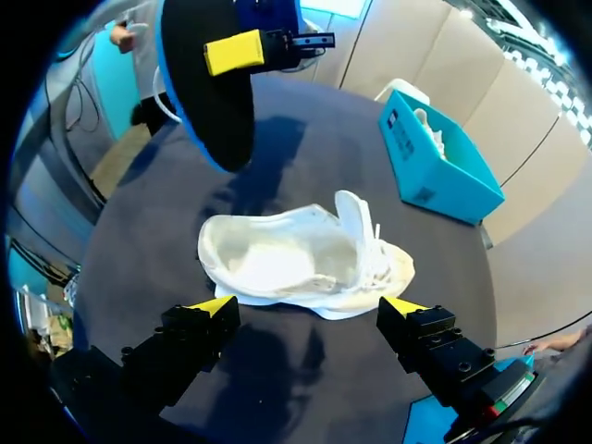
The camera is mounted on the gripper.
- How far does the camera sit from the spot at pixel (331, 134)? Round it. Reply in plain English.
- Depth: 46cm.
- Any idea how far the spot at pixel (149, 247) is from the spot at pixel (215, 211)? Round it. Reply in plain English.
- 13cm or so.
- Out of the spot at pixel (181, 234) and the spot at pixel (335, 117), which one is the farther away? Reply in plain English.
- The spot at pixel (335, 117), I'd say.
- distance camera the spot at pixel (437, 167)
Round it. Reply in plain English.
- Around 29cm.
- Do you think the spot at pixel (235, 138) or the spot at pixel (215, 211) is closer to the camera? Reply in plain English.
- the spot at pixel (235, 138)
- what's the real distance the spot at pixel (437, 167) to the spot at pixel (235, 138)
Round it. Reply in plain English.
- It comes to 34cm.
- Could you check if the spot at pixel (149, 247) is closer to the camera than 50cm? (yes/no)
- Yes.
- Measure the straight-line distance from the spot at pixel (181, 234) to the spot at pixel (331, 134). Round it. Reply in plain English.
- Straight line: 41cm.
